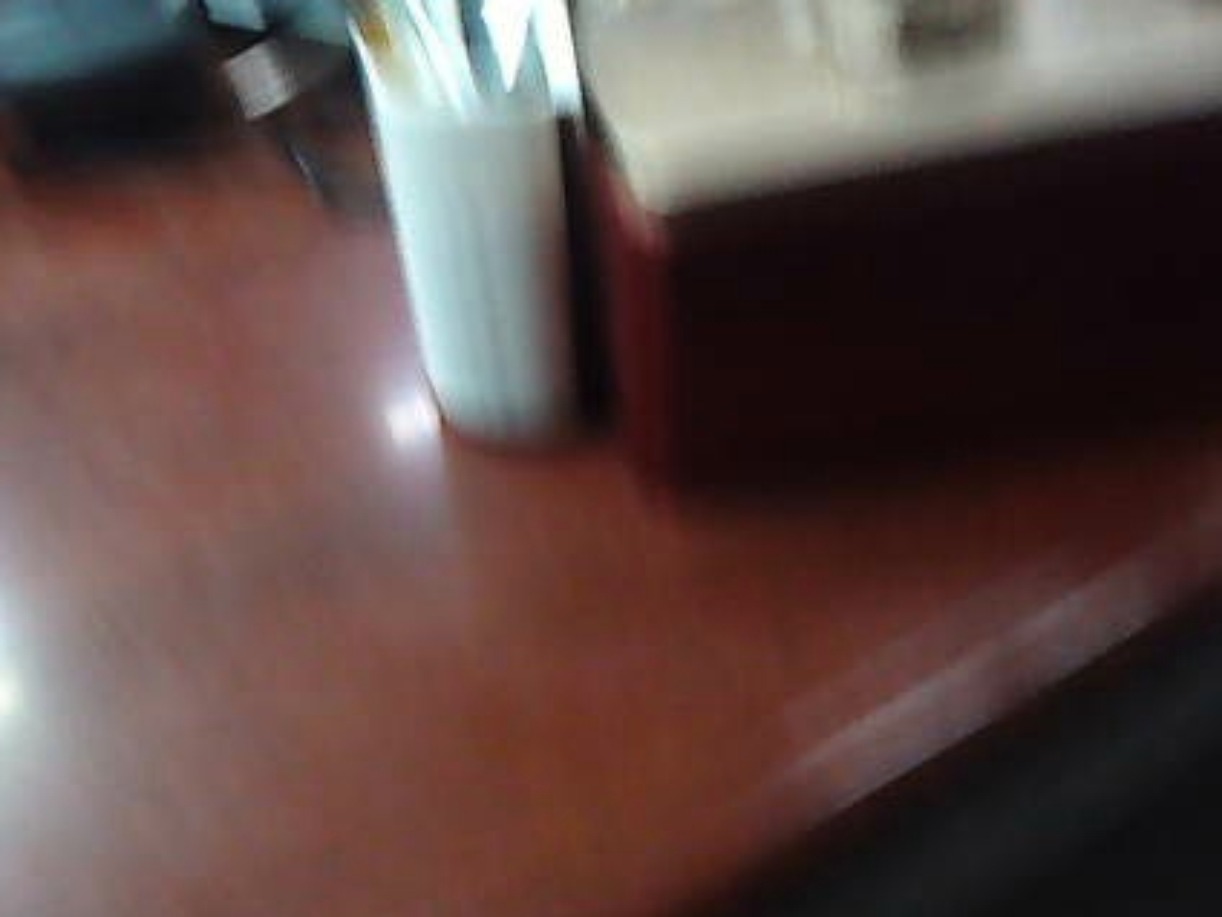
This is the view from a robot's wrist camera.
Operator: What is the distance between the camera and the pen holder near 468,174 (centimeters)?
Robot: ~30.8 centimeters
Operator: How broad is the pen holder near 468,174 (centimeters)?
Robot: ~4.3 centimeters
